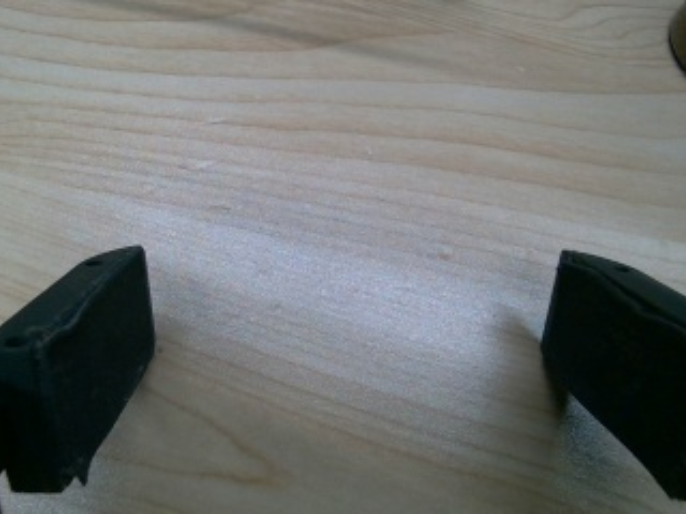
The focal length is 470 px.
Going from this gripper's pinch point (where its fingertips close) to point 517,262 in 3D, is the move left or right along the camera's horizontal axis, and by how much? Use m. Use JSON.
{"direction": "right", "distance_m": 0.040}

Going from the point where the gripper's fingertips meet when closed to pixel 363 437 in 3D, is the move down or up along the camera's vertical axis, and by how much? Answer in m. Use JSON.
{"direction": "down", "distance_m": 0.029}

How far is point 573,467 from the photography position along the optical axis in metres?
0.093

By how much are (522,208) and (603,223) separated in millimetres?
20

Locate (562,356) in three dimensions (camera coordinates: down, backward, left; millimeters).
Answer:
(18, -88, -40)

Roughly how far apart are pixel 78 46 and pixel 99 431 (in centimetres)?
12.1

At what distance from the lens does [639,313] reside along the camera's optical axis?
7.1cm

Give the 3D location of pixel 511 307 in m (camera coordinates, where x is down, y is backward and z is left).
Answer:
(0.011, -0.107, -0.037)

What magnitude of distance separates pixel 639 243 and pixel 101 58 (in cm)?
15.4

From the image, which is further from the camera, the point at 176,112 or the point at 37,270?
the point at 176,112

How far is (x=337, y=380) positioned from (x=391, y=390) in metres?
0.011

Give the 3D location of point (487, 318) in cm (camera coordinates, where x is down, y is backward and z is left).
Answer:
(1.3, -10.6, -3.2)

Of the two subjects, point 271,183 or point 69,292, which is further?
point 271,183

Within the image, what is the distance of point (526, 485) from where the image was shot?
91 mm

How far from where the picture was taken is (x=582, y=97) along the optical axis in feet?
0.450

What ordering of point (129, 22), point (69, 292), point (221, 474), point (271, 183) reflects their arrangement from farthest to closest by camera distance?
1. point (129, 22)
2. point (271, 183)
3. point (221, 474)
4. point (69, 292)

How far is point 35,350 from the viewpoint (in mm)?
55

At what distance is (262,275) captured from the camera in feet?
0.349

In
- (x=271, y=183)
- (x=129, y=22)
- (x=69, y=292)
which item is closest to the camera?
(x=69, y=292)

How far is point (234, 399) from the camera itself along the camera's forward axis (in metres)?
0.094

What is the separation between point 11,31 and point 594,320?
17.5 cm

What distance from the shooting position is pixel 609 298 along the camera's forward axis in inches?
3.01

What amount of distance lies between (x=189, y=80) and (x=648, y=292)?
12.1cm

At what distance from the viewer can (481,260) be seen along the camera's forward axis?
0.112 meters

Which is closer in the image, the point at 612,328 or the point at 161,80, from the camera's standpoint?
the point at 612,328

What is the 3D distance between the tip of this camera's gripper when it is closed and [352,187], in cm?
2.5

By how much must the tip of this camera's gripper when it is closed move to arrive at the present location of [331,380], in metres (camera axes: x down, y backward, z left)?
(0.019, 0.016, 0.003)
